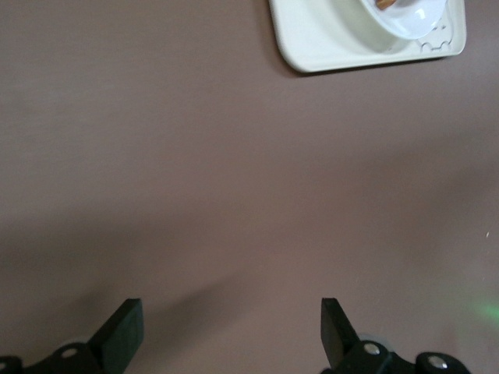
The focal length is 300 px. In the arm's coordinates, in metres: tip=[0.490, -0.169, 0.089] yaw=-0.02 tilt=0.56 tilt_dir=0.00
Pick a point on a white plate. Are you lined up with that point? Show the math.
White plate: at (409, 19)
Going straight down, the gripper lands at: (180, 262)
Gap right in the picture ≈ 0.311 m
Gap up in the picture ≈ 0.259 m
Picture right, in the arm's axes = (cos(yaw), sin(yaw)) = (cos(-0.02), sin(-0.02)) = (1.000, -0.020)
Picture up, in the arm's axes = (-sin(yaw), cos(yaw)) = (0.020, 1.000)
Move = gap right × picture right + gap up × picture up = 0.311 × (1.000, -0.020) + 0.259 × (0.020, 1.000) = (0.316, 0.253) m
Goal = tip + move = (0.490, -0.169) + (0.316, 0.253) = (0.806, 0.084) m
Length of the move = √(0.316² + 0.253²) = 0.405 m
Lined up (within 0.02 m)? 0.405 ≥ 0.02, so no
